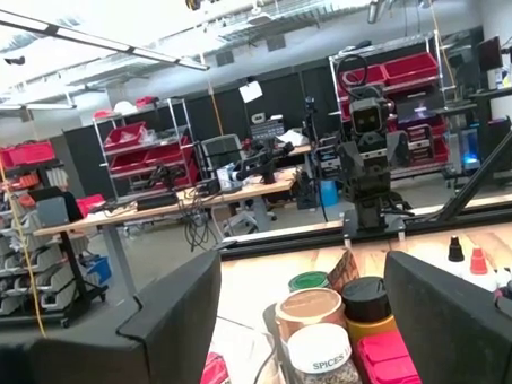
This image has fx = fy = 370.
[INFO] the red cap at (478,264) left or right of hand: Right.
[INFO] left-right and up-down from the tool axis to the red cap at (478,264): Right by 0.178 meters / down by 0.108 meters.
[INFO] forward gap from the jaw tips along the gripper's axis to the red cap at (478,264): 0.199 meters.
